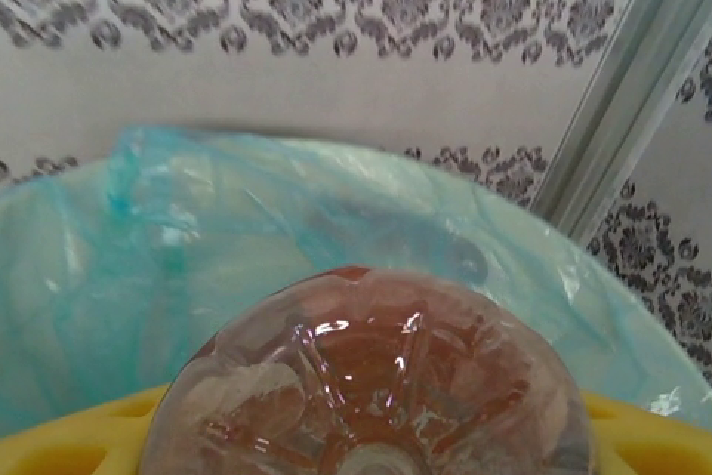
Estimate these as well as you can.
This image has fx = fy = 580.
Question: Switching sharp focus from the brown-labelled plastic bottle seen at (x=369, y=416) to the liner seen at (x=170, y=253), should the focus distance move farther or nearer?
Answer: Farther

Question: Which side should I shove the liner seen at (x=170, y=253) from, left or right, so it slides out of the frame across the more distant side edge?
Answer: Left

Question: If the wrist camera were rolled a full turn about its viewing axis before the shot, which side of the brown-labelled plastic bottle seen at (x=369, y=416) would the liner seen at (x=170, y=253) appear on, left or right?
Answer: Left

